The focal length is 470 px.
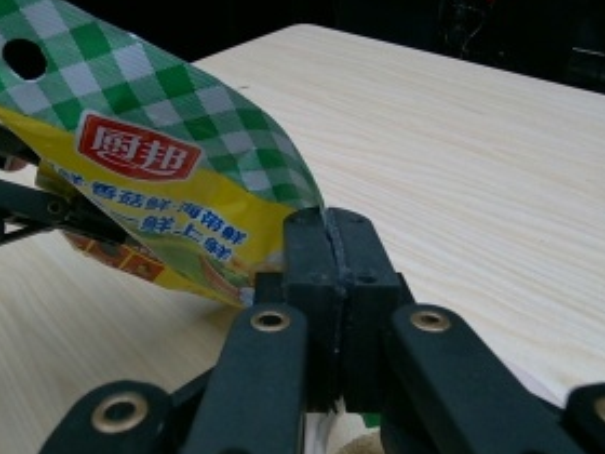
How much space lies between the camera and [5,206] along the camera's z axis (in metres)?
0.158

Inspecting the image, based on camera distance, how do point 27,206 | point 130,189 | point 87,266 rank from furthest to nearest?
point 87,266 > point 27,206 > point 130,189

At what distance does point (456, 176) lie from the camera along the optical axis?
38.0 centimetres

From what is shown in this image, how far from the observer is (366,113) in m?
0.466

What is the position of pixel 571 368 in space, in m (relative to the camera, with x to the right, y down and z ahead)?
(0.137, 0.072, 0.247)

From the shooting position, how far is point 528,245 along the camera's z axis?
0.317 m

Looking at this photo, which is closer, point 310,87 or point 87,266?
point 87,266

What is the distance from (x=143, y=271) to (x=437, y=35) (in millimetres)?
1779

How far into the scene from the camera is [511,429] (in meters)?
0.054

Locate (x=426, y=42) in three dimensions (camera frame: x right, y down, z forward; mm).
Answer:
(450, -672, 1706)

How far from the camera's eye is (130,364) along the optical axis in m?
0.251

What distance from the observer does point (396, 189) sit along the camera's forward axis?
36.8 centimetres

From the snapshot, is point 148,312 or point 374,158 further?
point 374,158

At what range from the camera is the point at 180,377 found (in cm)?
24.5

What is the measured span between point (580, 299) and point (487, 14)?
6.314ft

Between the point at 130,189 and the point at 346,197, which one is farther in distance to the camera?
the point at 346,197

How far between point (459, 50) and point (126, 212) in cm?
208.7

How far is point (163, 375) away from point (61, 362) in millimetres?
59

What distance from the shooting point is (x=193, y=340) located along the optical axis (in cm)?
26.3

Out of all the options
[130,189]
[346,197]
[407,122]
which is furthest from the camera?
[407,122]

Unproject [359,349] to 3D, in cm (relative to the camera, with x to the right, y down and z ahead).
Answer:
(0.9, 2.0, 7.9)

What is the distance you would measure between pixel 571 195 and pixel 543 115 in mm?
131

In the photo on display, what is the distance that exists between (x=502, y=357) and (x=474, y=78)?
0.366m
